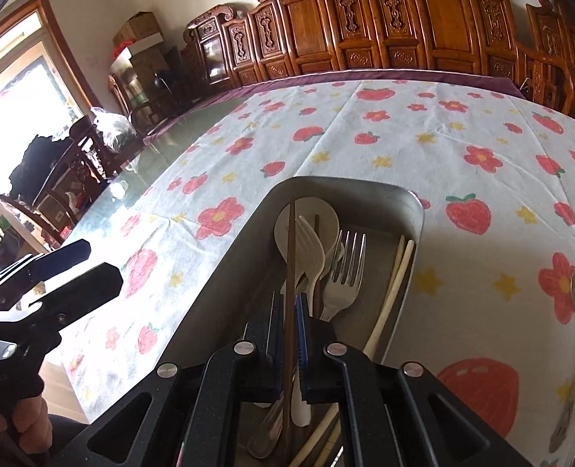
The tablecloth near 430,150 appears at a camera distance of 10.1 in.
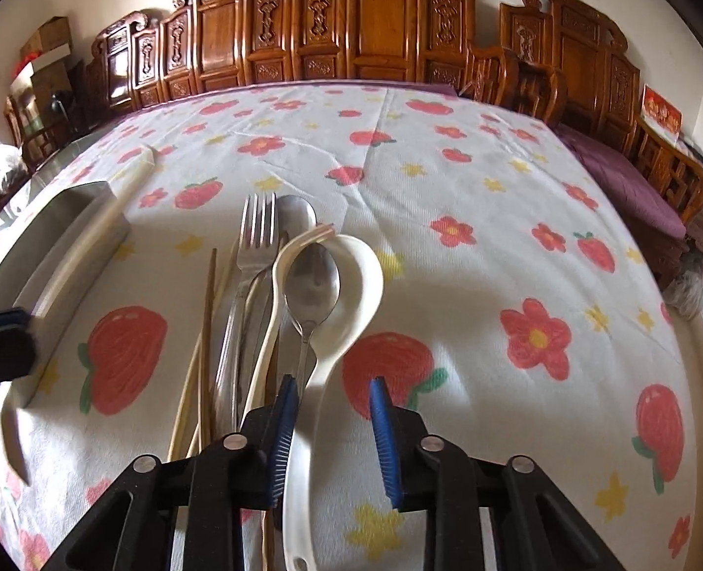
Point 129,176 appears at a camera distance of 12.1 in.
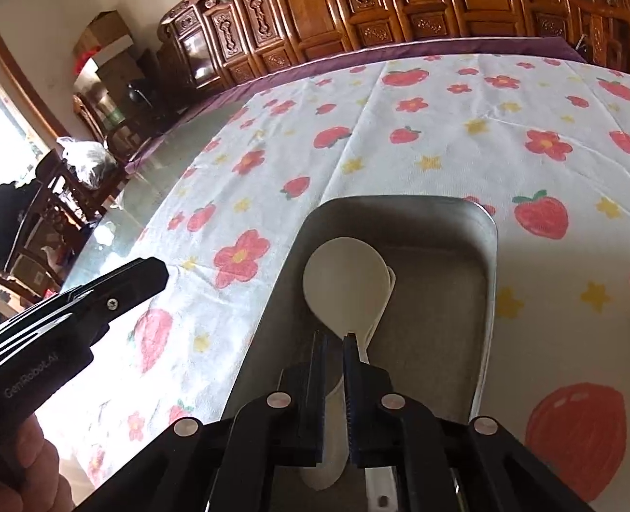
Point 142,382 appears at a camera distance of 9.8 in.
